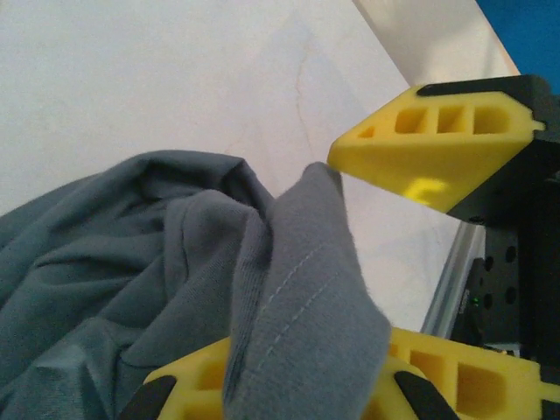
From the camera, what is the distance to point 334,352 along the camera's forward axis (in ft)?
0.194

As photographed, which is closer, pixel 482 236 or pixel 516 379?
pixel 516 379

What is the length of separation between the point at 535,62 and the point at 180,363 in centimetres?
65.6

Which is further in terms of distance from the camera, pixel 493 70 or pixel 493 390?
pixel 493 70

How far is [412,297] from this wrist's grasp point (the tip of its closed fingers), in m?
0.322

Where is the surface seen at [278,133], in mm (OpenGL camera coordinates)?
(-2, 74, -335)

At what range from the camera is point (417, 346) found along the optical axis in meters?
0.085

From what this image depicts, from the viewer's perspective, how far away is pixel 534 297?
0.113 metres

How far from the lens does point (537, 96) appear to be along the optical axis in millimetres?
104

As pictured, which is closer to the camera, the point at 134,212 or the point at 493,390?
the point at 493,390

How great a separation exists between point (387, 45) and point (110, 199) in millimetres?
588

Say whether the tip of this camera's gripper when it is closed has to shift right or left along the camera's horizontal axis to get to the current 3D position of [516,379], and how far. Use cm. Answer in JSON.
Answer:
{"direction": "right", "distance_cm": 5.1}

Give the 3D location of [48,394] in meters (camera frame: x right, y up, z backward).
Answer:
(-0.092, -0.073, -0.135)

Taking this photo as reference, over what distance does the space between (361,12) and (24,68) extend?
1.763 ft

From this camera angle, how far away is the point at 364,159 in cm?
12.5

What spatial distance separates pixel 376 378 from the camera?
60 millimetres

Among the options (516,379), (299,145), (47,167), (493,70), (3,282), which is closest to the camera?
(516,379)

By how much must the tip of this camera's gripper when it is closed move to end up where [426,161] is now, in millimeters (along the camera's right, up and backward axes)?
(49, 51, -25)

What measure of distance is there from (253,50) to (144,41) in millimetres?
117

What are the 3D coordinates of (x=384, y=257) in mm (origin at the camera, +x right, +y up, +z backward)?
(111, -52, -368)

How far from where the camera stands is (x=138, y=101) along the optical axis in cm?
25.4

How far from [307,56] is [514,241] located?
350mm

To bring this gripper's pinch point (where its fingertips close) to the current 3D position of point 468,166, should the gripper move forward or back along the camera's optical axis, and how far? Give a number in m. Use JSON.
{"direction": "forward", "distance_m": 0.022}

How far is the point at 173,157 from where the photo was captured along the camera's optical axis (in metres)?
0.202

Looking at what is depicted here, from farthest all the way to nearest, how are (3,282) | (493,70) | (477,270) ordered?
1. (493,70)
2. (477,270)
3. (3,282)

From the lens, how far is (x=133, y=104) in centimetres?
25.0

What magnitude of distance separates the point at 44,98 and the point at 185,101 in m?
0.099
